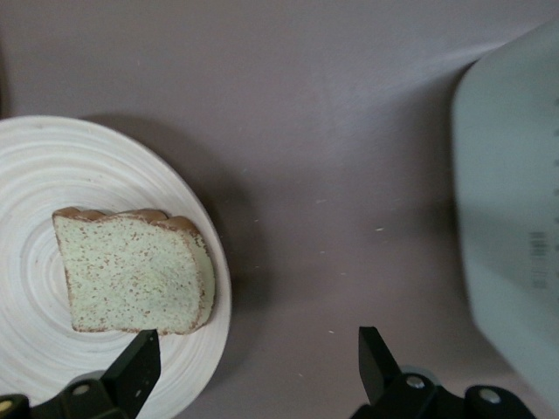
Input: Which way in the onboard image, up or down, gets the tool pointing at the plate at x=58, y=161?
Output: Up.
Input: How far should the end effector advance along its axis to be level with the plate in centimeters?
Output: 13.8 cm.
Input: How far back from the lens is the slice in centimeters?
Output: 29.1 cm.
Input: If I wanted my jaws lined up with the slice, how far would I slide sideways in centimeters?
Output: Left: 11.2 cm.
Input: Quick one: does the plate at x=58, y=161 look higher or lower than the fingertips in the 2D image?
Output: Higher.
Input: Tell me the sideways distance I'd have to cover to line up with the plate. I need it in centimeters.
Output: Left: 18.0 cm.
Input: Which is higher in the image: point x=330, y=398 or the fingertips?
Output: The fingertips.
